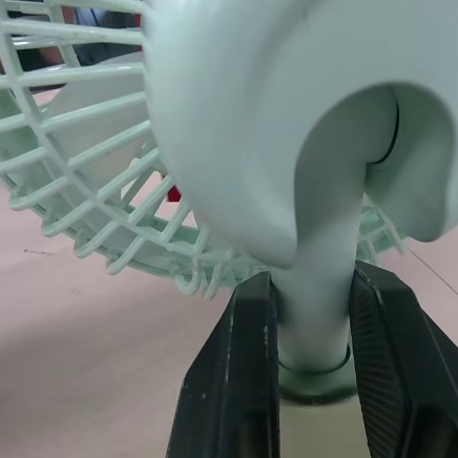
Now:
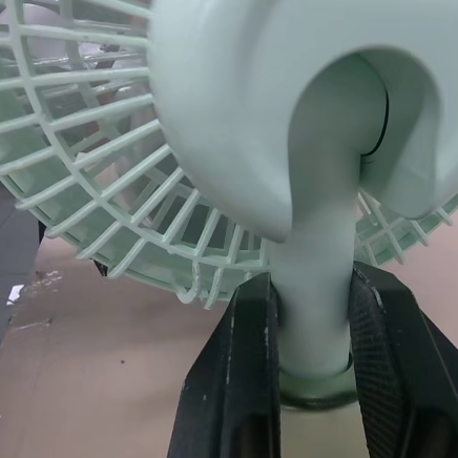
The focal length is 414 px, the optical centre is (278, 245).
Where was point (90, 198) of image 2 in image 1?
moved
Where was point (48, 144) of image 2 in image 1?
moved
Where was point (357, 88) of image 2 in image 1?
moved
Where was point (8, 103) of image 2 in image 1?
moved
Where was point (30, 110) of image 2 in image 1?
moved
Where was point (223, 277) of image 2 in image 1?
moved
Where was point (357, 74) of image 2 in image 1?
moved
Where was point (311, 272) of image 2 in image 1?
moved
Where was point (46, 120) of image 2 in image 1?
moved
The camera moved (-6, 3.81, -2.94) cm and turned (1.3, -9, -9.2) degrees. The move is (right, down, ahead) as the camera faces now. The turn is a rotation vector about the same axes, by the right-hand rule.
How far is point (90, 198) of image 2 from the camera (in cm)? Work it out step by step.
In image 1: it moved, so can't triangulate
Estimated depth ≈ 8.5 cm
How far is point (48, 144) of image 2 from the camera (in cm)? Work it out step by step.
In image 1: it moved, so can't triangulate
Estimated depth ≈ 8.2 cm
